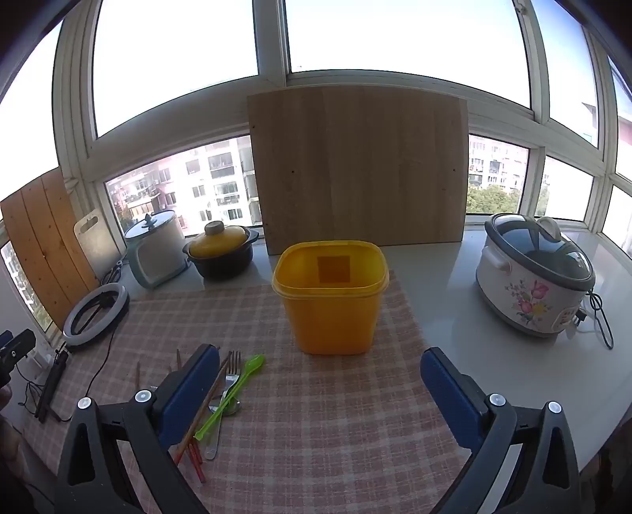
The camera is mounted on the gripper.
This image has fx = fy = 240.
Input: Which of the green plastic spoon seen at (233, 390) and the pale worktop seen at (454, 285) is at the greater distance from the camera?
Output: the pale worktop
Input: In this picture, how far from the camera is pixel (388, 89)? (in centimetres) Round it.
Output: 43 centimetres
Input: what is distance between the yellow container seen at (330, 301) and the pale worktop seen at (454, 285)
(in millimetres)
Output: 342 millimetres
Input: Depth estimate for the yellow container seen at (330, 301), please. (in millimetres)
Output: 280 millimetres
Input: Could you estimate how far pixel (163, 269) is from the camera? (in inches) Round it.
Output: 22 inches
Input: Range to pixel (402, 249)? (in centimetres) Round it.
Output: 60 centimetres
